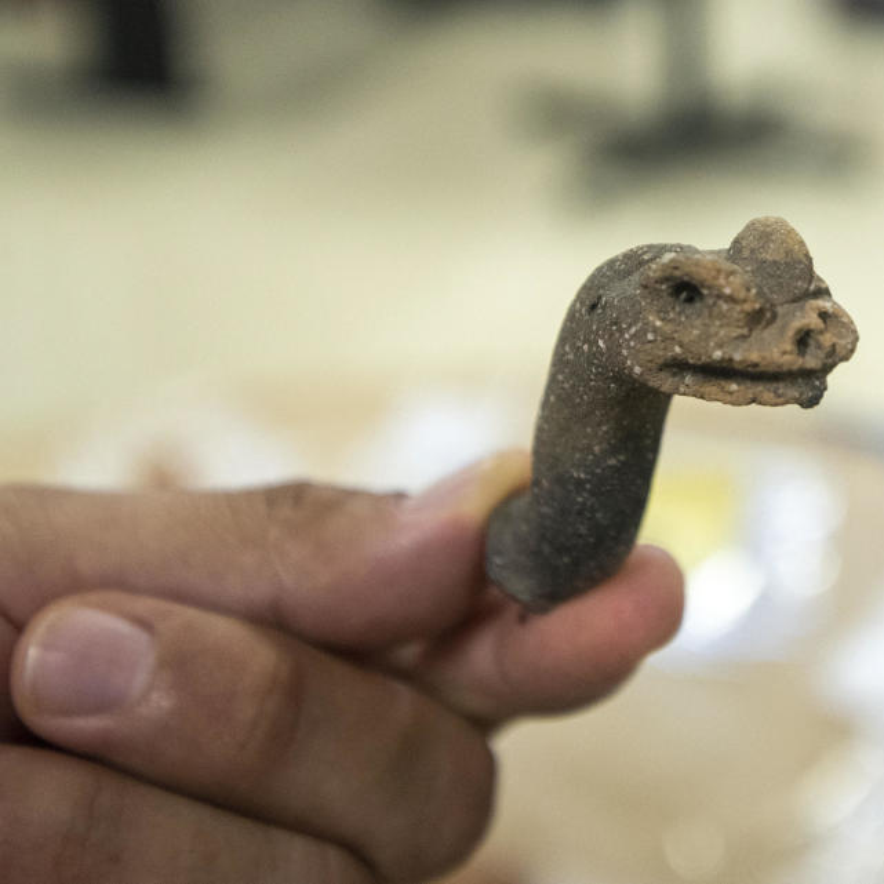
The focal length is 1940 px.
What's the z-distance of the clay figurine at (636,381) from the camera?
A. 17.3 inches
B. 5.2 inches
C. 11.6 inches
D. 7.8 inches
D

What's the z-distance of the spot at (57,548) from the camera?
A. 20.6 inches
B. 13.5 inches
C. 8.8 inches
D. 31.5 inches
C

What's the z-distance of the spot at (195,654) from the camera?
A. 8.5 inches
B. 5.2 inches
A

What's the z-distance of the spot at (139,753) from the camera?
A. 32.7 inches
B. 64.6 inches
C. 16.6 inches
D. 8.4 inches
D

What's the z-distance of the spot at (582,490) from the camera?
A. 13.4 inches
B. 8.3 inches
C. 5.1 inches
B

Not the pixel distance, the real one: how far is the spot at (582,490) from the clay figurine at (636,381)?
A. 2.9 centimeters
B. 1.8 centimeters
B

